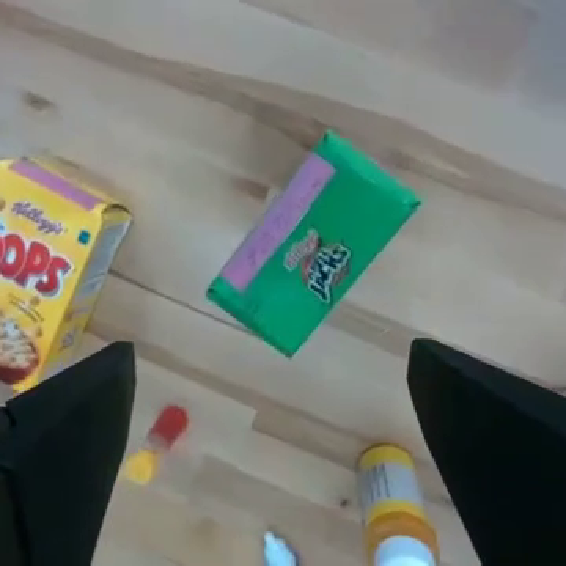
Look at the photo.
Q1. Does the hand's line of travel pass the green box at (313,242) at a distance of 4 centimetres or less? Answer in JSON.
A1. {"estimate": true}

Q2. Determine if the end effector, advanced 4 centimetres along its pointing direction, would still be short of the green box at (313,242). Answer in JSON.
A2. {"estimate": true}

